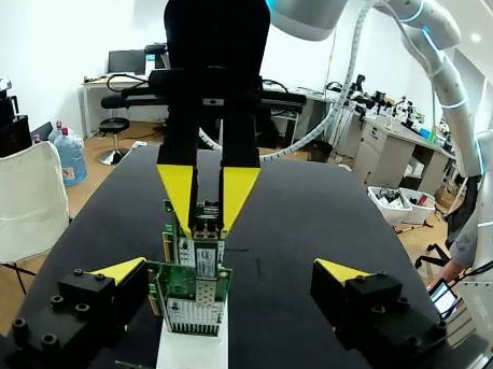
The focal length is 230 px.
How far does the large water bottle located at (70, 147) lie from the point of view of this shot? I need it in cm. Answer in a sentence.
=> It's about 151.9 centimeters away.
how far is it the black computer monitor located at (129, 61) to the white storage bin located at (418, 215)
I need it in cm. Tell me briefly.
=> About 381.2 centimeters apart.
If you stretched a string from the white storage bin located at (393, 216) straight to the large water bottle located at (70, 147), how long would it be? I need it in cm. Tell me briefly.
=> 274.6 centimeters
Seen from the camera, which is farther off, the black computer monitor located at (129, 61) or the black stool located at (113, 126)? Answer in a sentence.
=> The more distant is the black computer monitor.
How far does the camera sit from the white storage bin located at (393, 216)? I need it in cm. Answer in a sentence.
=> The white storage bin located at (393, 216) sits about 152.6 centimeters away.
